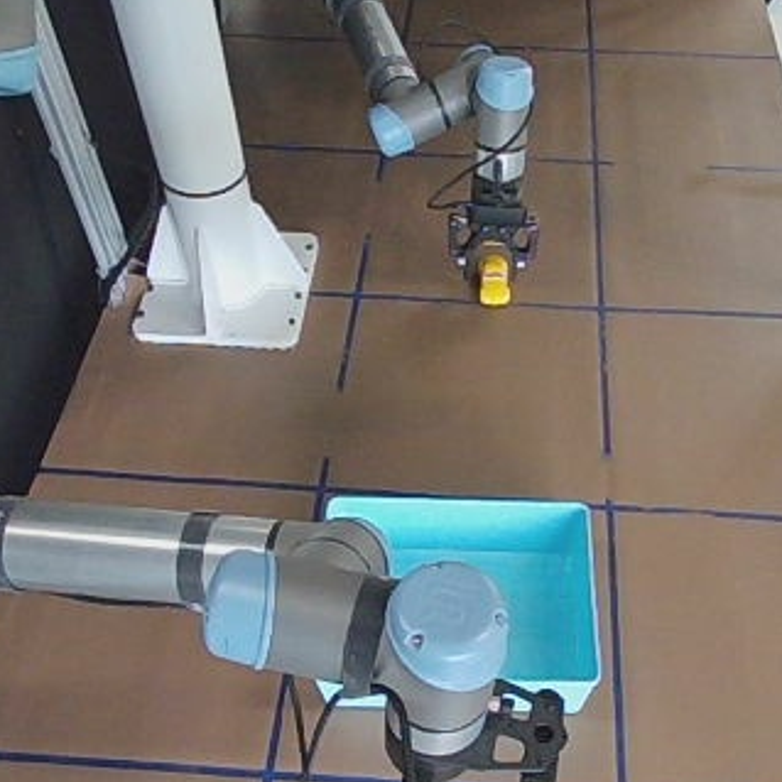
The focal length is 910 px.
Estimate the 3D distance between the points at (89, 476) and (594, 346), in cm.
77.5
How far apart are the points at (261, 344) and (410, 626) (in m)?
0.968
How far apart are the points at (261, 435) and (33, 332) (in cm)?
43.6
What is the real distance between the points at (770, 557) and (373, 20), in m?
1.024
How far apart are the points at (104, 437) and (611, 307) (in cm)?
81.2
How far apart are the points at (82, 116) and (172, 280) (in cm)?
28.0
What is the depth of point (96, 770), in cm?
102.8
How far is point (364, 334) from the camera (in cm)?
142.9
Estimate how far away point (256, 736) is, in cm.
104.9
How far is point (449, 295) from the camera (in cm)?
148.5
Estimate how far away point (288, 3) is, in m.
2.053
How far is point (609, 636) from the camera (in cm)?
113.0
